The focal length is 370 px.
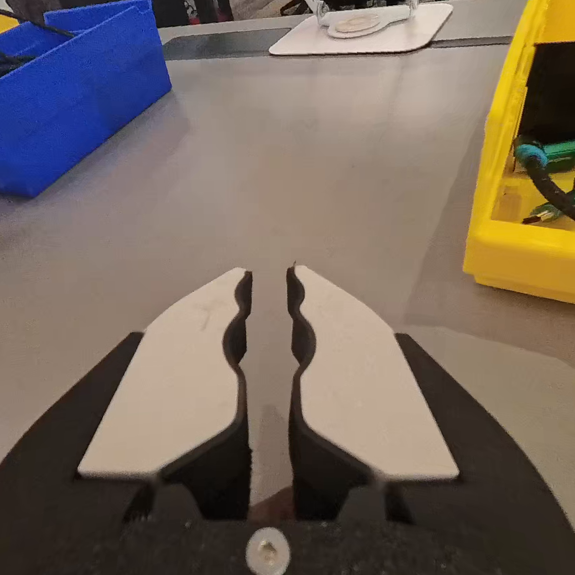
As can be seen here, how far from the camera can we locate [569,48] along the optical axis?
228 mm

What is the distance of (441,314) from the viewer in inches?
8.25

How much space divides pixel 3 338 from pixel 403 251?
0.945 feet

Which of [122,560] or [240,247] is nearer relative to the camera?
[122,560]

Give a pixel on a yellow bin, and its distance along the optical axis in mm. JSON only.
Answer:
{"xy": [573, 278], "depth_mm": 170}

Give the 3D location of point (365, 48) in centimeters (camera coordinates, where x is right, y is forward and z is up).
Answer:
(9.7, 48.5, 30.3)

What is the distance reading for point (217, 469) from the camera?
0.225 feet

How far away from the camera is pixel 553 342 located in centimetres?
18.8

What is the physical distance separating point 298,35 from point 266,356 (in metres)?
0.561

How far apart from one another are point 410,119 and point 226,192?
0.615 ft

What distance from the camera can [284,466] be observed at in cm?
16.8

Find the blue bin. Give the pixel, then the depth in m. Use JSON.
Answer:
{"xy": [48, 127], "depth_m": 0.375}

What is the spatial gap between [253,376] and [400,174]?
0.672 feet

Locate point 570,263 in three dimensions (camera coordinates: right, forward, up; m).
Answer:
(0.121, 0.164, 0.010)

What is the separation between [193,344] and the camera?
0.088 metres

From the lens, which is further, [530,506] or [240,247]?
[240,247]

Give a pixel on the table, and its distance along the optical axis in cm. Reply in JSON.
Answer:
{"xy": [261, 155], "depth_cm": 36.4}

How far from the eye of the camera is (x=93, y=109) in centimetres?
41.7

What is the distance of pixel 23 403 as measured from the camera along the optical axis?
0.215m
